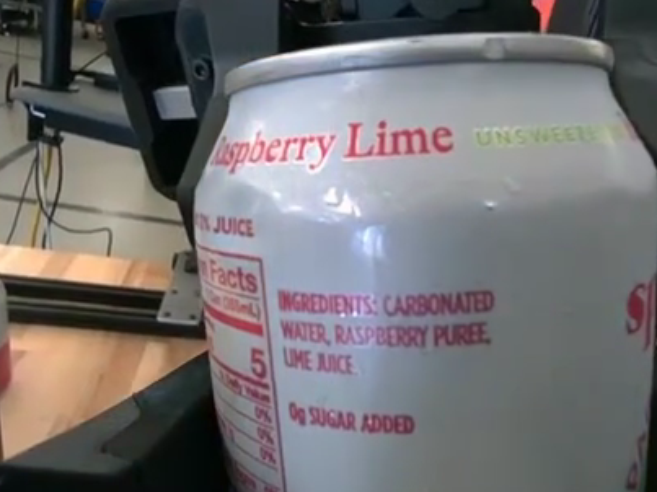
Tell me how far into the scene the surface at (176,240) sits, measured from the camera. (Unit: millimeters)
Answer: 2798
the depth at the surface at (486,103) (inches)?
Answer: 2.0
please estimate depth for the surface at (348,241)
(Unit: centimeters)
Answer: 5.3
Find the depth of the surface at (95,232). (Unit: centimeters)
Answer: 270.5
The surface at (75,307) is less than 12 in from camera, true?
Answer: No
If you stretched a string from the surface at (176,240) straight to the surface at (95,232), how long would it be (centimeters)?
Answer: 38.3
